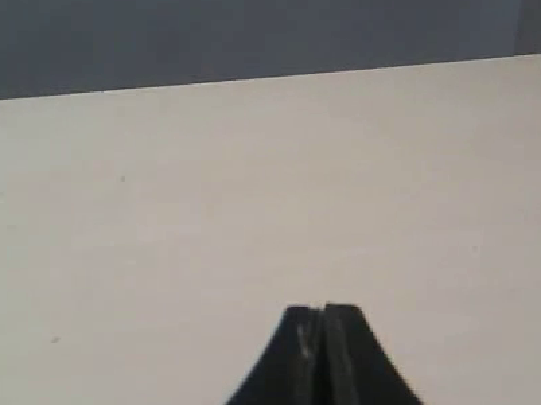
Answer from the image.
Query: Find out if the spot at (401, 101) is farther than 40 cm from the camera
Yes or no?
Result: yes
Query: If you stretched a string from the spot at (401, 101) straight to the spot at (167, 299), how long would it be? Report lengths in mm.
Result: around 316 mm
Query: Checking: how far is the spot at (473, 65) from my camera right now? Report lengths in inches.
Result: around 26.5 in
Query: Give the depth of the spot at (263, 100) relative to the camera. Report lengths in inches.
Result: around 24.9 in
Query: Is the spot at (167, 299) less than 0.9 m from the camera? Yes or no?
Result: yes
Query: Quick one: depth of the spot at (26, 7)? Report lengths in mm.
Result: around 828 mm
